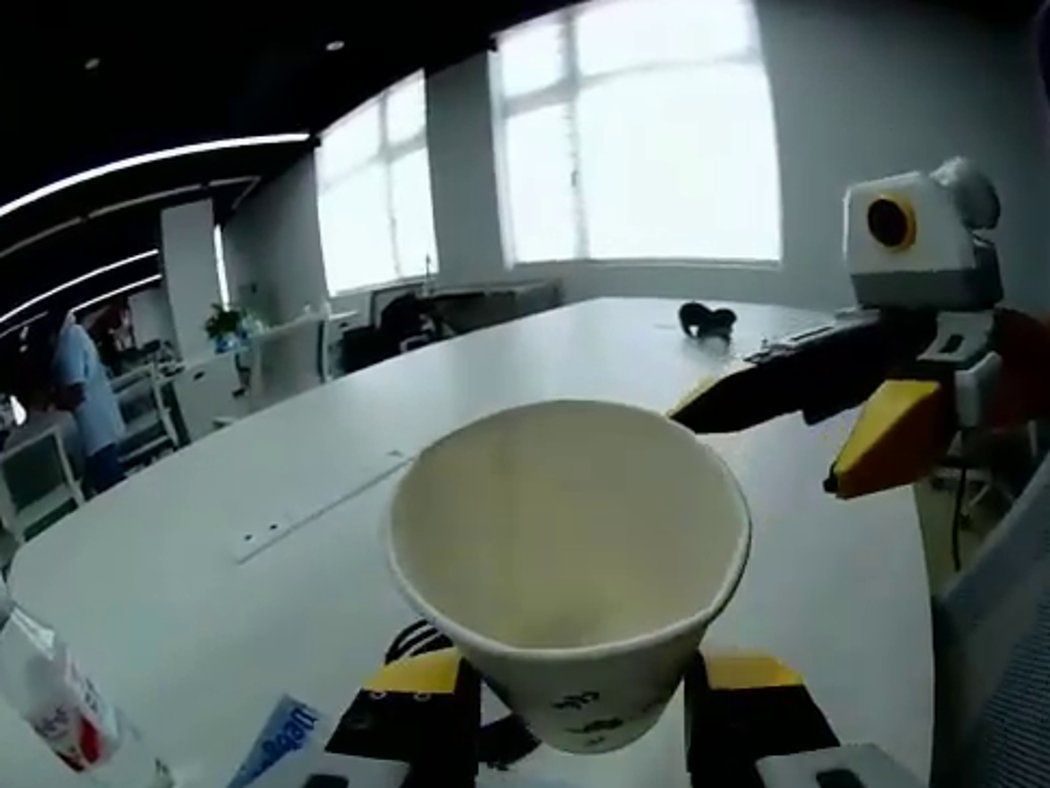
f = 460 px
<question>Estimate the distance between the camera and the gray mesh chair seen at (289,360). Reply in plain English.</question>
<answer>In this image, the depth of the gray mesh chair seen at (289,360) is roughly 161.7 centimeters.</answer>
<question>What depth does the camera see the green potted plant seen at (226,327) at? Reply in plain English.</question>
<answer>The estimated depth of the green potted plant seen at (226,327) from the camera is 261.0 centimeters.</answer>
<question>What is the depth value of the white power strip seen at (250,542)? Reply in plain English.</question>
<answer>Seen from the camera, the white power strip seen at (250,542) lies at a depth of 40.5 centimeters.</answer>
